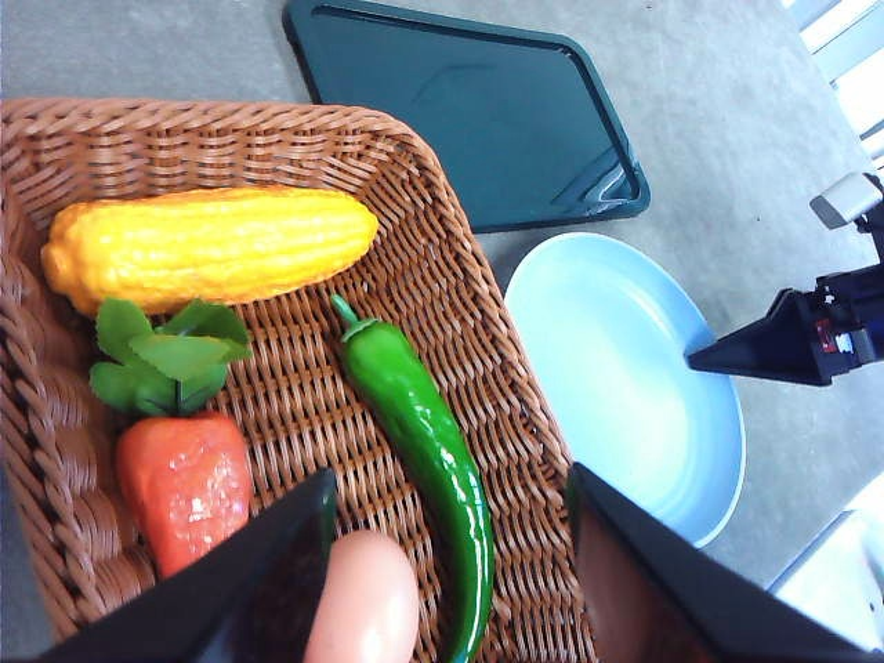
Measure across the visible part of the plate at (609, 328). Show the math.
True size ≈ 21.2 cm
Edge pixels: (569, 233), (708, 542)
Apparent size = √((708 - 569)² + (542 - 233)²) = 339 px
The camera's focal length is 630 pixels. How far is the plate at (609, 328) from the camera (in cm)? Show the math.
Distance from the camera = focal length × true size / apparent size = 630 × 21.2 / 339 = 39.4 cm
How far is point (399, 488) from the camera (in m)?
0.291
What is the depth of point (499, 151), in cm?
43.3
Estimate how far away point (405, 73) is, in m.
0.410
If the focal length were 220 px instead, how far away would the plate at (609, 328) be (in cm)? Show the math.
Distance from the camera = focal length × true size / apparent size = 220 × 21.2 / 339 = 13.8 cm
